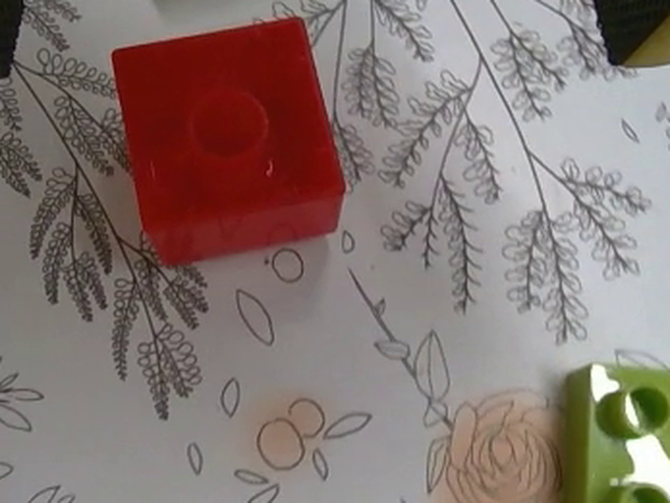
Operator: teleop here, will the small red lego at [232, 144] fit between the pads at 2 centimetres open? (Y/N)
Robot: N
